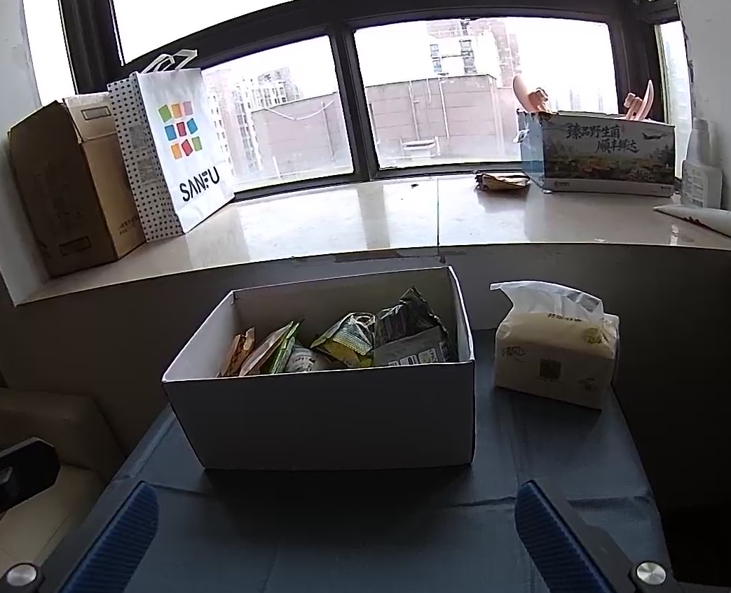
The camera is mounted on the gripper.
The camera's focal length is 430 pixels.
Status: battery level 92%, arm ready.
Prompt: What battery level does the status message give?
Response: The battery level is 92%.

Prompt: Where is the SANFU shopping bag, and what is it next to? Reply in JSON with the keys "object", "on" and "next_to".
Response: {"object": "SANFU shopping bag", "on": "windowsill", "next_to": "brown cardboard box"}

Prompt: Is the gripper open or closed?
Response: It is open.

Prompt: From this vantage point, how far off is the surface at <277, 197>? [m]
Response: 1.074

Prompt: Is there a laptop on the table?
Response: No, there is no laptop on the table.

